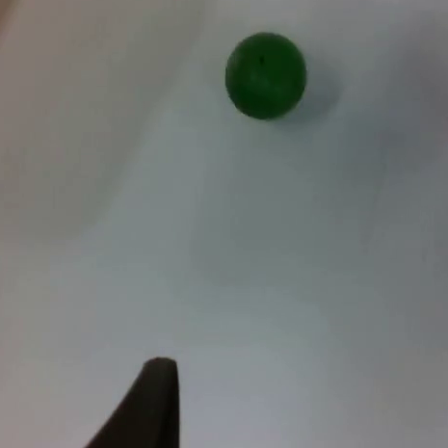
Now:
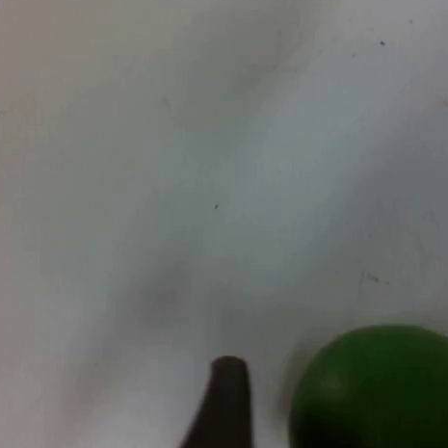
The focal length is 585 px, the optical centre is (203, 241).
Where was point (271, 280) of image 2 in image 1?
[227, 40]
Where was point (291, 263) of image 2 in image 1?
[235, 32]
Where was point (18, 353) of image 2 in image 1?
[120, 77]
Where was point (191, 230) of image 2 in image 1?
[192, 21]
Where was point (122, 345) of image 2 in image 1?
[164, 71]
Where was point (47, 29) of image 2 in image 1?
out of view
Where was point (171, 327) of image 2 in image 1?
[184, 62]
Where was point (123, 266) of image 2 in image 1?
[163, 38]
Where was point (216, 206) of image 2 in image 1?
[202, 10]
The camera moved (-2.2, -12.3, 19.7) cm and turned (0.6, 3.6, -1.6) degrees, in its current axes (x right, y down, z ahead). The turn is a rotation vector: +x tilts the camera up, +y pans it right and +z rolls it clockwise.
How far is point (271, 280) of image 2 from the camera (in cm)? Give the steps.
Match in image 1: (227, 40)
Lens distortion: small
With the camera's turn undone = (227, 40) rotated by (-0.6, -3.6, 1.6) degrees = (196, 47)
Shift in y = 47 − 280 = -233 px
Pixels from centre = 47 − 241 = -194 px
Depth = (focal length × move down − pixels from centre × move ahead) / shift = (585 × (-12.3) − (-194) × 19.7) / (-233) = (-7195.5 − (-3821.8)) / (-233) = -3373.7 / (-233) = 14.5 cm
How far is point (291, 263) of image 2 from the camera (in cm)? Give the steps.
Match in image 1: (235, 32)
Lens distortion: small
With the camera's turn undone = (235, 32) rotated by (-0.6, -3.6, 1.6) degrees = (204, 40)
Shift in y = 40 − 263 = -223 px
Pixels from centre = 40 − 241 = -201 px
Depth = (focal length × move down − pixels from centre × move ahead) / shift = (585 × (-12.3) − (-201) × 19.7) / (-223) = (-7195.5 − (-3959.7)) / (-223) = -3235.8 / (-223) = 14.5 cm
